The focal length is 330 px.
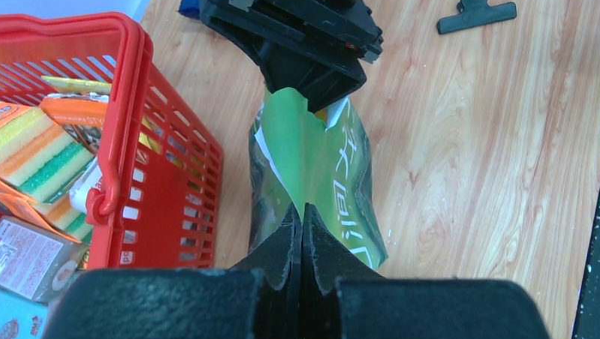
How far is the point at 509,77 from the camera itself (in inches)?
16.45

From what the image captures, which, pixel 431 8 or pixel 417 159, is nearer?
pixel 417 159

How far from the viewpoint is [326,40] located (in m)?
0.178

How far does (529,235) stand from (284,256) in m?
0.399

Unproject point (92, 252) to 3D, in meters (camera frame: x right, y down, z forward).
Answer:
(-0.135, 0.054, 0.212)

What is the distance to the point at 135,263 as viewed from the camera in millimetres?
257

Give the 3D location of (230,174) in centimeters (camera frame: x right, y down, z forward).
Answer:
(-9.8, 0.7, 46.3)

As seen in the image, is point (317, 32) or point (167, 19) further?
point (167, 19)

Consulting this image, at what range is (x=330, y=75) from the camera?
19.4 centimetres

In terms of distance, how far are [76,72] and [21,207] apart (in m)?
0.171

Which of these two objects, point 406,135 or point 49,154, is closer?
point 49,154

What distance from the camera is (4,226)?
1.274 ft

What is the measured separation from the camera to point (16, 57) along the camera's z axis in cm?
29.2

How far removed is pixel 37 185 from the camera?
12.58 inches

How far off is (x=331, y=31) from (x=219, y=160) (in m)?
0.316

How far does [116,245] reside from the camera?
220 millimetres

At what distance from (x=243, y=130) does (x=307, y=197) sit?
0.358 m
